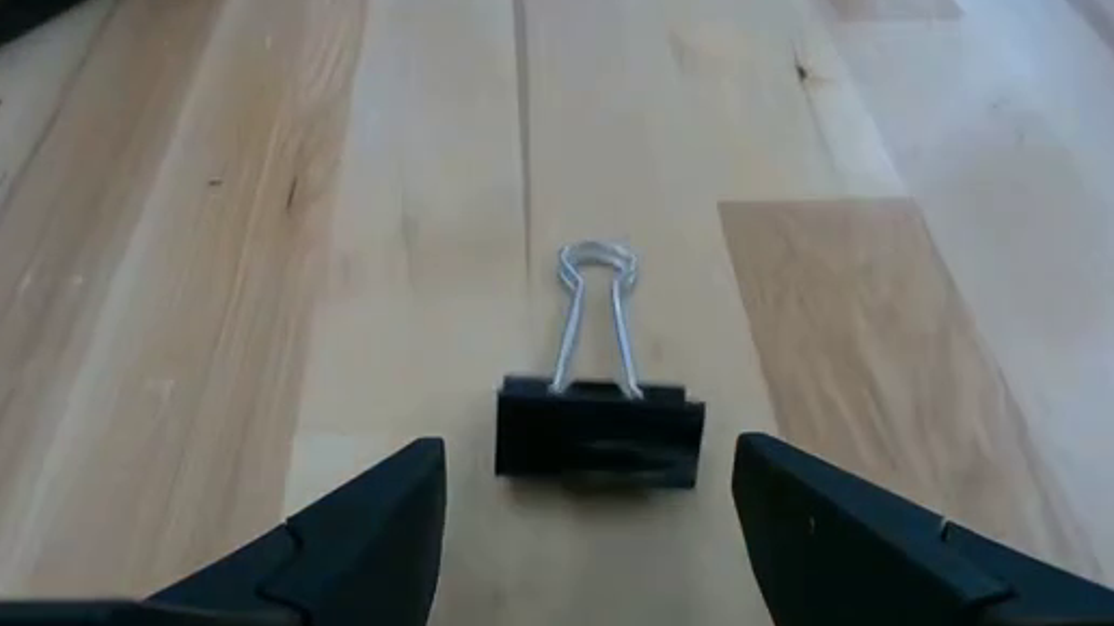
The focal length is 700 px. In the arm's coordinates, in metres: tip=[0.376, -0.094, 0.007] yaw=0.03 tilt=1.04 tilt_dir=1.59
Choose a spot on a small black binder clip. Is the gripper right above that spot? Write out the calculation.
Small black binder clip: at (596, 434)
Spot straight below the gripper: (591, 505)
Error right in the image ≈ 0.000 m
Error up in the image ≈ 0.008 m
Image right, in the arm's axes = (cos(yaw), sin(yaw)) = (cos(0.03), sin(0.03)) = (1.000, 0.030)
Image up, in the arm's axes = (-sin(yaw), cos(yaw)) = (-0.030, 1.000)
Move = error right * image right + error up * image up = 0.000 * (1.000, 0.030) + 0.008 * (-0.030, 1.000) = (0.000, 0.008) m
Goal = tip + move = (0.376, -0.094) + (0.000, 0.008) = (0.376, -0.086) m
Length of the move = sqrt(0.000^2 + 0.008^2) = 0.008 m
Lined up (within 0.02 m)? 0.008 < 0.02, so yes
